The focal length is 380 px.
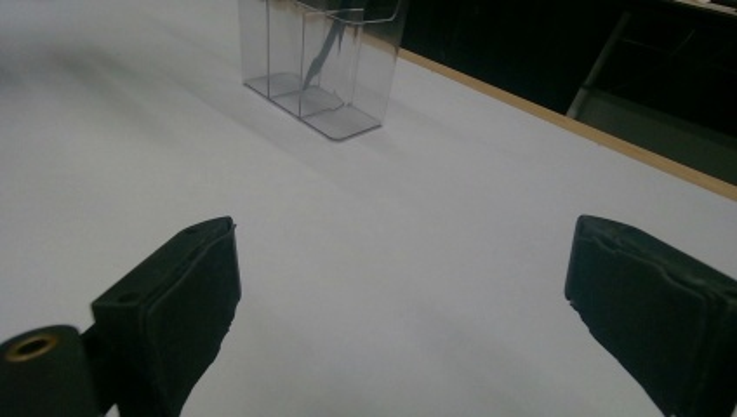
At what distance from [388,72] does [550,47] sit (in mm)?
1473

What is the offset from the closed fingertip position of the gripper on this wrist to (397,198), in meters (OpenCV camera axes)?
(0.010, -0.013, 0.133)

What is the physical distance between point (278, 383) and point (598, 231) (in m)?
0.121

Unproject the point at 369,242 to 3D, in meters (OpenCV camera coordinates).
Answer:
(0.001, 0.019, 0.211)

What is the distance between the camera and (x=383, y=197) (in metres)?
0.245

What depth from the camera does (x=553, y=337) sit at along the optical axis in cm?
18.1

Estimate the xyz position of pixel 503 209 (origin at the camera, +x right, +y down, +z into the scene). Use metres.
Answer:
(0.092, 0.001, 0.257)

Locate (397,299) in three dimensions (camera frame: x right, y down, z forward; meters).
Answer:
(0.014, 0.044, 0.183)

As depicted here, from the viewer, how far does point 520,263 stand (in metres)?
0.218

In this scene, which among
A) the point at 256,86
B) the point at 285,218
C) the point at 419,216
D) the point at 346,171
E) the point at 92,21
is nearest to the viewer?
the point at 285,218

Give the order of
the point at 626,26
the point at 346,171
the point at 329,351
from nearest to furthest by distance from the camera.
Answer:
the point at 329,351, the point at 346,171, the point at 626,26

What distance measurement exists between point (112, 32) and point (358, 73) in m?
0.282

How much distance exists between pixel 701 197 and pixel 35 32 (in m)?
0.609

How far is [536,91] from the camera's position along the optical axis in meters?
1.593

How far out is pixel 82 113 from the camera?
261 millimetres

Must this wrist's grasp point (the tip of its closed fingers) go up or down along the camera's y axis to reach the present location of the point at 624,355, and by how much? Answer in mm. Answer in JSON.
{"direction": "down", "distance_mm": 23}

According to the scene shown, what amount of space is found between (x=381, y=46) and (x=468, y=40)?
1.520 meters

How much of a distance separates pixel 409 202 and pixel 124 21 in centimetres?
39.1

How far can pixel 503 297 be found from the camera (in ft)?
0.641

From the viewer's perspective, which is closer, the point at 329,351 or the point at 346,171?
the point at 329,351

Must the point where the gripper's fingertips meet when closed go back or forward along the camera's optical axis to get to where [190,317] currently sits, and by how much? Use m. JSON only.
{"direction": "back", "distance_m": 0.043}

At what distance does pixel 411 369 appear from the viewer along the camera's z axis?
0.157 metres

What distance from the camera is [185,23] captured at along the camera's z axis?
438 mm

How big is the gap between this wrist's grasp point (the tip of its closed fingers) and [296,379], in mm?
77

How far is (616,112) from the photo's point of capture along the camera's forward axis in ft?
4.800

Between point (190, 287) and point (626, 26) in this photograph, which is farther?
point (626, 26)

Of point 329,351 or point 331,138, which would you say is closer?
point 329,351
